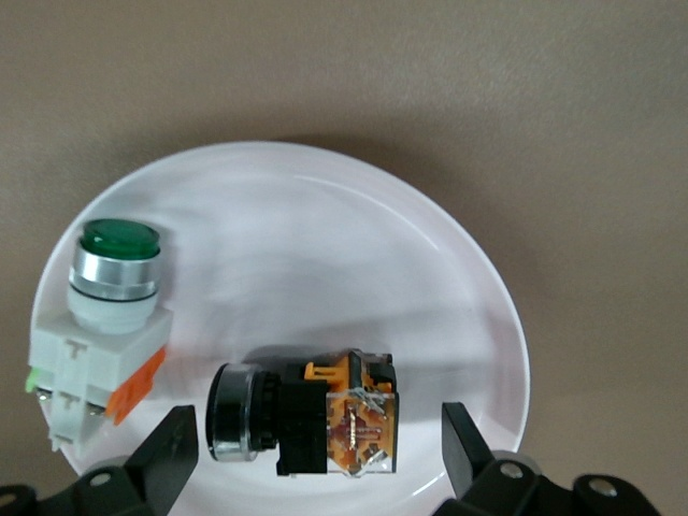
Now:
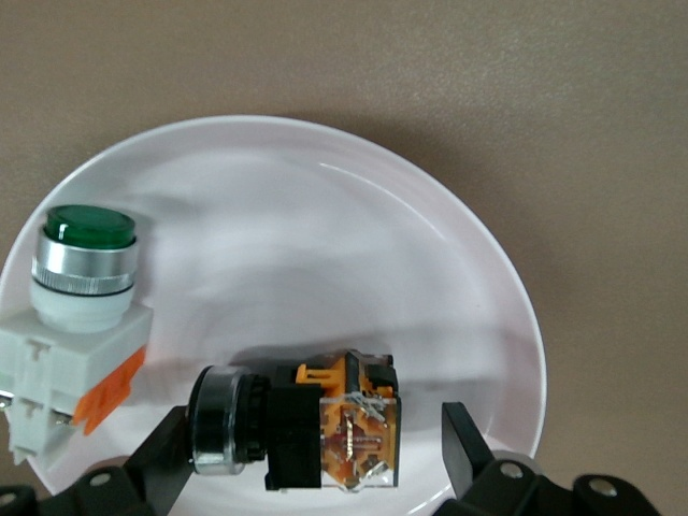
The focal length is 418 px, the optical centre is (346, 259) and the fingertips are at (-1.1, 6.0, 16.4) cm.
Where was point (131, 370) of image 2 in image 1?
[153, 367]
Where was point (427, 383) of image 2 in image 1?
[422, 377]
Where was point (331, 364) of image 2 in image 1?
[336, 363]
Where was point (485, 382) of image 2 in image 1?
[475, 376]
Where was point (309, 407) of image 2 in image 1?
[316, 401]
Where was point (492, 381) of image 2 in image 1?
[482, 376]
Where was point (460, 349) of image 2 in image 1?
[453, 347]
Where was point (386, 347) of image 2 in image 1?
[386, 346]
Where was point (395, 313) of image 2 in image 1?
[393, 315]
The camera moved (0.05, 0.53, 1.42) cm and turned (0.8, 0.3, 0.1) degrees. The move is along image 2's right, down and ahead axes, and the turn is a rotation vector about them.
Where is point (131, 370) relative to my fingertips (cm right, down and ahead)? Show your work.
Match in image 1: (153, 367)
Lens distortion: small
Without the rotation = (153, 367) rotated by (-0.8, -0.3, -0.1) degrees = (150, 374)
Parallax in x = 150 - 131 = 19 px
Pixels from centre = 150 - 346 = -196 px
Depth = (focal length · move right - pixels from centre · move ahead) / parallax = (418 · 0.05 - (-196) · 1.42) / 19 = (20.9 - (-278.32)) / 19 = 299.22 / 19 = 15.7 cm
Right of the camera = (x - centre x) · depth / focal length = (131 - 346) · 15.7 / 418 = -8.1 cm
Down from the camera = (y - centre y) · depth / focal length = (370 - 259) · 15.7 / 418 = 4.2 cm
From the fingertips = (right, down, depth) - fingertips = (-8.1, 4.2, 15.7) - (-1.1, 6.0, 16.4) = (-7.0, -1.8, -0.7) cm
Between the fingers? no
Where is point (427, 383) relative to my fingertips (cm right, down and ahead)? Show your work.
Match in image 1: (422, 377)
Lens distortion: small
Without the rotation = (422, 377) rotated by (-0.8, -0.3, -0.1) degrees = (420, 383)
Parallax in x = 420 - 427 = -7 px, too small to triangulate
Estimated depth ≈ 15.2 cm
Right of the camera = (x - centre x) · depth / focal length = (427 - 346) · 15.2 / 418 = 2.9 cm
Down from the camera = (y - centre y) · depth / focal length = (383 - 259) · 15.2 / 418 = 4.5 cm
From the fingertips = (right, down, depth) - fingertips = (2.9, 4.5, 15.2) - (-1.1, 6.0, 16.4) = (4.0, -1.5, -1.2) cm
Between the fingers? maybe
